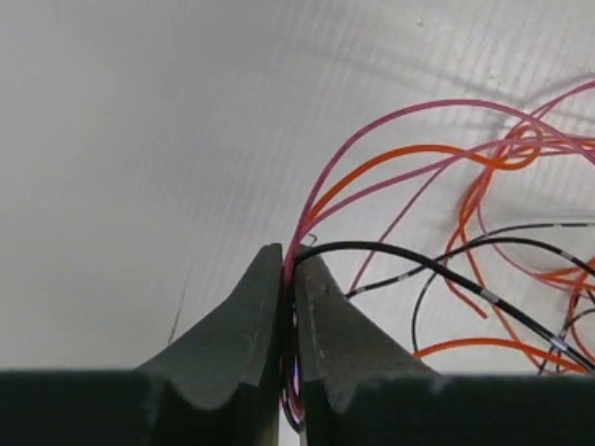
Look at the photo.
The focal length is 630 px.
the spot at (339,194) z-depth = 260 mm
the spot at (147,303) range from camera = 282 mm
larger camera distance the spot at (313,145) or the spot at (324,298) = The spot at (313,145)
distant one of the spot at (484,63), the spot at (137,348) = The spot at (137,348)
